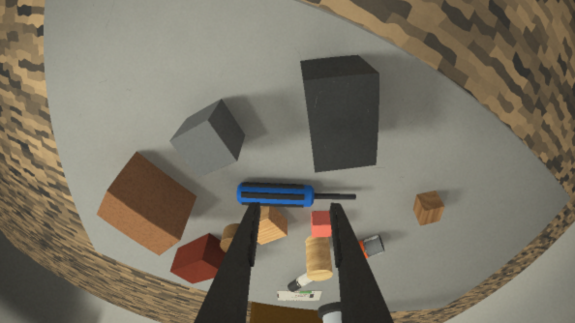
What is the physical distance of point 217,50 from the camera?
0.567 feet

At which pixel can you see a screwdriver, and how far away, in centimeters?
(283,194), 23.5 centimeters

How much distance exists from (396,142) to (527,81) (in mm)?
1278

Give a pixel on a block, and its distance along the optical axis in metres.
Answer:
(342, 111), 0.148 metres

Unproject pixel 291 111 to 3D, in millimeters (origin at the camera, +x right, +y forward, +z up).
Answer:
(4, 205, 42)

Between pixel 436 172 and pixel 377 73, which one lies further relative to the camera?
pixel 436 172

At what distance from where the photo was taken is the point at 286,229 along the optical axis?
0.899ft

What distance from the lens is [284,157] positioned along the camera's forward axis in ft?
0.77

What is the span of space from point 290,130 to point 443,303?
75.0 cm

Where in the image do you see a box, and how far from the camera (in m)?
(147, 205), 0.209 m

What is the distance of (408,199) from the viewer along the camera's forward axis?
0.882 ft

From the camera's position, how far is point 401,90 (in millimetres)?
189

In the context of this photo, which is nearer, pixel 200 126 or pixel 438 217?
pixel 200 126

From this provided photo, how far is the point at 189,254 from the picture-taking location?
304mm

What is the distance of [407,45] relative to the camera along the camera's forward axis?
2.453ft

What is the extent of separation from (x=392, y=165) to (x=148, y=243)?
0.27 meters

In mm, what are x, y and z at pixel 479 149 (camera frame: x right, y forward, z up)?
(224, 223, 13)

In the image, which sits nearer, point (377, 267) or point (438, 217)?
point (438, 217)

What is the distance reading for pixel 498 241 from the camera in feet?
1.16

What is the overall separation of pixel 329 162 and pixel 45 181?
85.91 inches

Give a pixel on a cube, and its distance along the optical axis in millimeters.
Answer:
(209,139), 175 millimeters

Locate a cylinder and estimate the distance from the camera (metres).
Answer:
[318, 258], 0.276 metres
